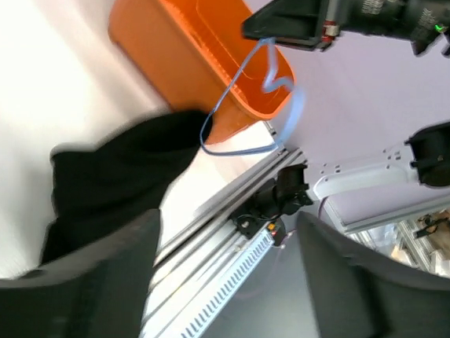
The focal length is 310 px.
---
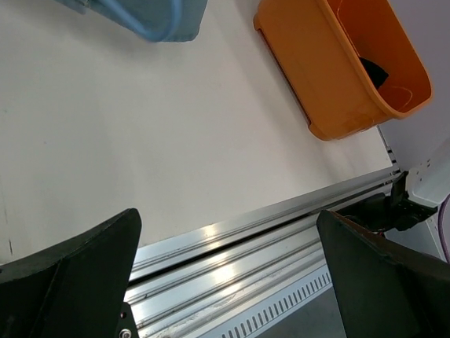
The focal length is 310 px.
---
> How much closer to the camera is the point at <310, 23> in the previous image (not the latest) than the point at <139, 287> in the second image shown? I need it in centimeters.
5.9 cm.
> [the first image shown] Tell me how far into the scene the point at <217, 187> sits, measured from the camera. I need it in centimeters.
65.6 cm.
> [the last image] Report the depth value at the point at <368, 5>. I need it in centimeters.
70.5 cm.
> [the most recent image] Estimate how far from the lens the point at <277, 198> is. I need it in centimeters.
53.6 cm.
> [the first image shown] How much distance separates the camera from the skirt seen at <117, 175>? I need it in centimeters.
48.3 cm.
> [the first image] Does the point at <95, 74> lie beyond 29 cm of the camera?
Yes.
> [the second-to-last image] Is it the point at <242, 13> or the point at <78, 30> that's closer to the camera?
The point at <78, 30>.
